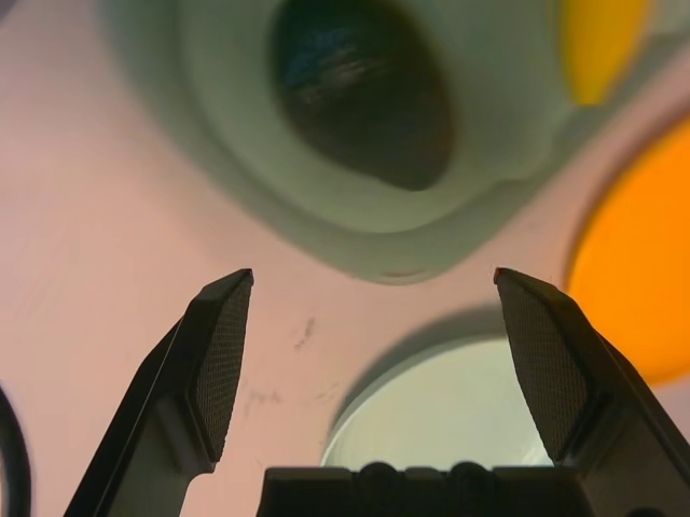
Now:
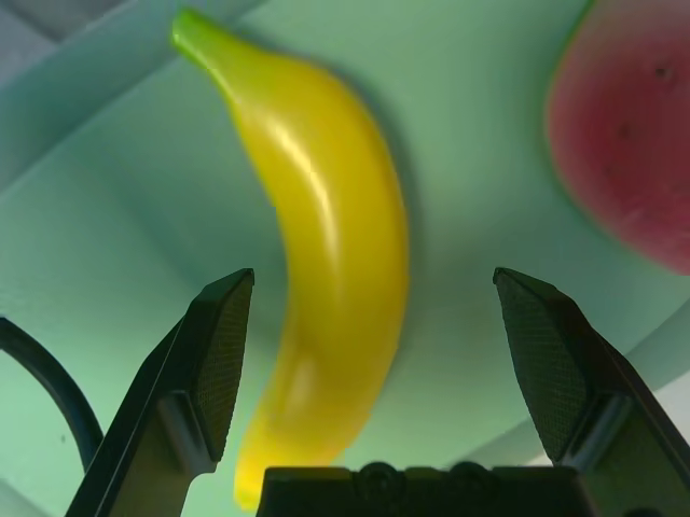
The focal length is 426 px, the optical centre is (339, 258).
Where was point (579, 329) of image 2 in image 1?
on the gripper
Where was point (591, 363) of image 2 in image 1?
on the gripper
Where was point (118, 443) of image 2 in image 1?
on the gripper
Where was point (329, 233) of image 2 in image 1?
out of view
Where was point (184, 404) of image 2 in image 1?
on the gripper
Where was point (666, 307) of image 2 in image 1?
out of view
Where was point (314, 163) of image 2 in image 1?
out of view
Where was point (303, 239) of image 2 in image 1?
out of view
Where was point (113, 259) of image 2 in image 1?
out of view
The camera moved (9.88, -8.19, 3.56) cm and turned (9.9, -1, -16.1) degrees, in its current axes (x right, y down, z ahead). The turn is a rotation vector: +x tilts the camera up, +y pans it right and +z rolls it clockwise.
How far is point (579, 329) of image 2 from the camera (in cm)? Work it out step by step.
Same point in image 1: it moves with the camera, so can't triangulate
Depth ≈ 9.0 cm
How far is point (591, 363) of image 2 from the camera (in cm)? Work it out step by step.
Same point in image 1: it moves with the camera, so can't triangulate
Depth ≈ 8.2 cm
